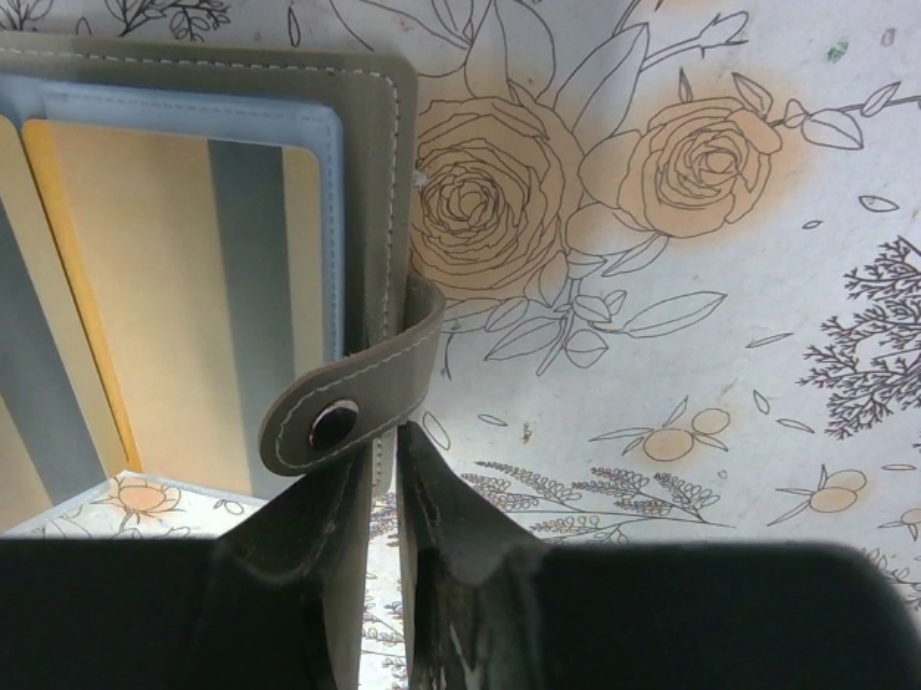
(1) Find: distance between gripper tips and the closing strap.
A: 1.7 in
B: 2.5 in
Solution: A
